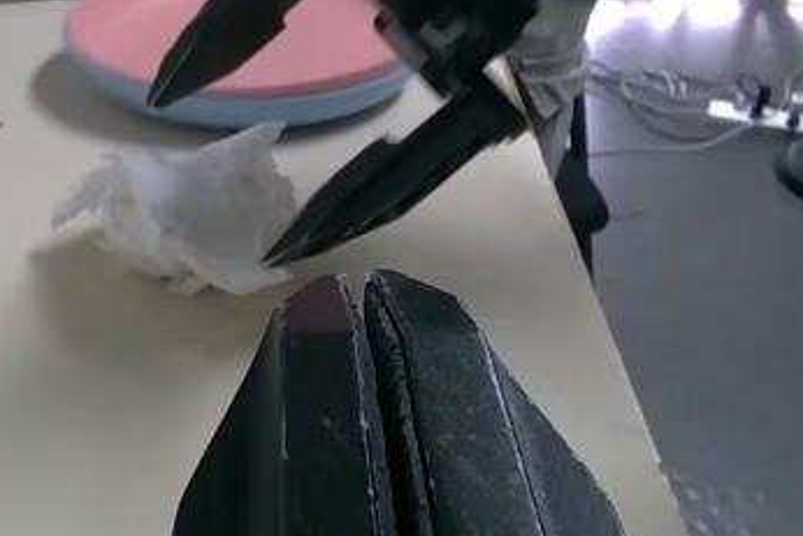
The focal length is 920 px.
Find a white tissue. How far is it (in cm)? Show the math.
Position in the image: (191, 219)
Edge pixels: (162, 153), (190, 294)
Span in pixels = sqrt((190 - 162)^2 + (294 - 153)^2) = 144 px
Real span: about 4.8 cm
Distance from the camera = focal length * real span / span in pixels = 920 * 4.8 / 144 = 30.7 cm
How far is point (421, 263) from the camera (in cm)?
32.2
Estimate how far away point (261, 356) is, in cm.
8.0
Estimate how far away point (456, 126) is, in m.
0.269
